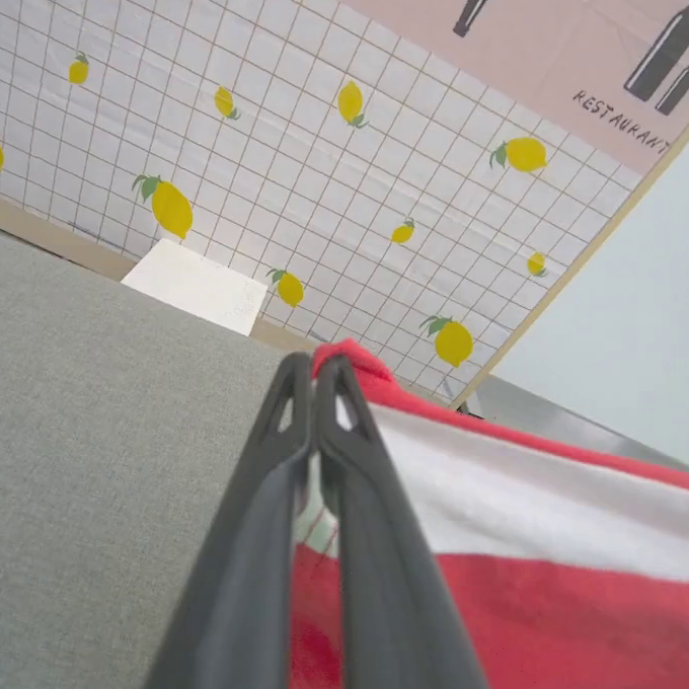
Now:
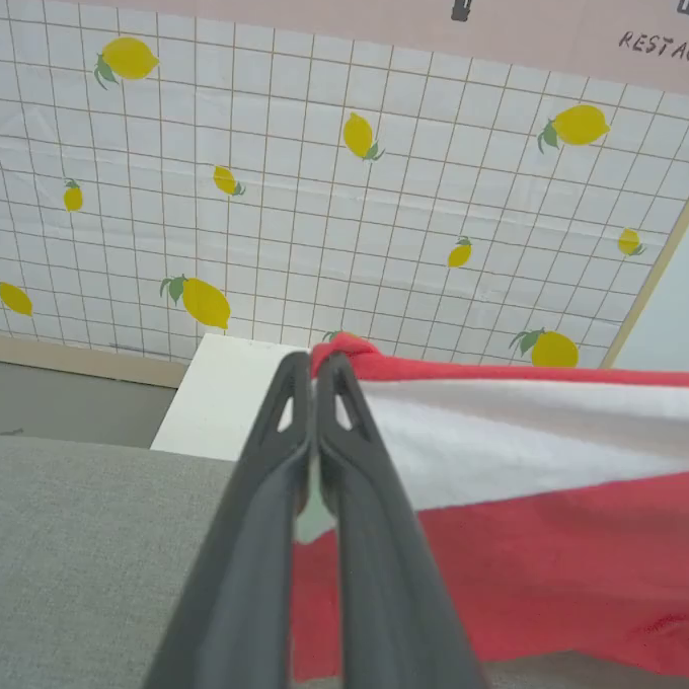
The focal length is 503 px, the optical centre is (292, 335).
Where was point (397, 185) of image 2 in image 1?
[369, 156]
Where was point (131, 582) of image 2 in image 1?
[93, 347]
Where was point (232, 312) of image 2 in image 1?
[193, 225]
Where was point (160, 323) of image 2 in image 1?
[123, 216]
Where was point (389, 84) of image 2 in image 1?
[388, 67]
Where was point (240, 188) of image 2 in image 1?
[235, 114]
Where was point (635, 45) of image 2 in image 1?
[585, 103]
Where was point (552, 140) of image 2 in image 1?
[501, 159]
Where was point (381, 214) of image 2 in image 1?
[349, 177]
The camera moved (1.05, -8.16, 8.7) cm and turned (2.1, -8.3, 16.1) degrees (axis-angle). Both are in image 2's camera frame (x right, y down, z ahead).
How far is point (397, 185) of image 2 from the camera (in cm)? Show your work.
Match in image 1: (369, 156)
Lens distortion: small
Corrected for the turn = (369, 156) rotated by (-2.1, 8.3, -16.1) degrees = (392, 147)
Shift in y = 147 - 185 = -38 px
Pixels from centre = 147 - 335 = -188 px
Depth = (focal length * move down - pixels from centre * move ahead) / shift = (503 * (-8.16) - (-188) * 8.7) / (-38) = (-4104.48 - (-1635.6)) / (-38) = -2468.88 / (-38) = 65.0 cm
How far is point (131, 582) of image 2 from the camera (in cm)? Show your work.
Match in image 1: (93, 347)
Lens distortion: small
Corrected for the turn = (93, 347) rotated by (-2.1, 8.3, -16.1) degrees = (185, 407)
Shift in y = 407 - 582 = -175 px
Pixels from centre = 407 - 335 = 72 px
Depth = (focal length * move down - pixels from centre * move ahead) / shift = (503 * (-8.16) - 72 * 8.7) / (-175) = (-4104.48 - 626.4) / (-175) = -4730.88 / (-175) = 27.0 cm
